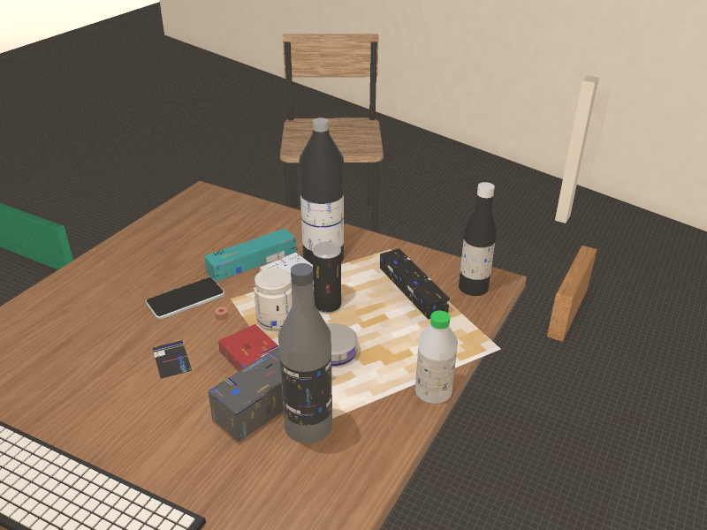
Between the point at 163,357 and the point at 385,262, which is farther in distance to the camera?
the point at 385,262

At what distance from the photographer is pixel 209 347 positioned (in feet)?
4.159

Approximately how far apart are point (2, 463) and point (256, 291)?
1.588 ft

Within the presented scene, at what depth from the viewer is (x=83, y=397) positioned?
1.162 meters

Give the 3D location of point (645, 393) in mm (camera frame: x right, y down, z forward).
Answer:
(1022, 450, 2459)

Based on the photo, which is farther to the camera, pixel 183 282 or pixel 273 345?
pixel 183 282

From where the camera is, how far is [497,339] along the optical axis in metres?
2.693

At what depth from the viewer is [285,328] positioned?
3.236 ft

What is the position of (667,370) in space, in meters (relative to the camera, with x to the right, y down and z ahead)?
(1.143, 0.384, 2.557)

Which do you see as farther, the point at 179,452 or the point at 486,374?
the point at 486,374

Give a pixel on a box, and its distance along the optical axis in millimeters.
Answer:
[250, 254], 1452 millimeters

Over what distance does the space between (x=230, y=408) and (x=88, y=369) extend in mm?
320

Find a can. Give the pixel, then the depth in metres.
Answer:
(327, 276), 1.298 metres

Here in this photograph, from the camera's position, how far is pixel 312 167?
1.347 m

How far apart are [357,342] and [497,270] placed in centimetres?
37.4

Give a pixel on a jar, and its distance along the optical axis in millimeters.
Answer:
(272,297), 1261 millimeters

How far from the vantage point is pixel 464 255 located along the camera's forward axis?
4.487ft

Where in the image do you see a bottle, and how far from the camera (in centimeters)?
[478, 245], 133.2 centimeters

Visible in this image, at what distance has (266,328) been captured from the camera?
1.313m

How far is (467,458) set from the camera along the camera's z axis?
2.219 metres

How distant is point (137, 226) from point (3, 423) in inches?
24.26
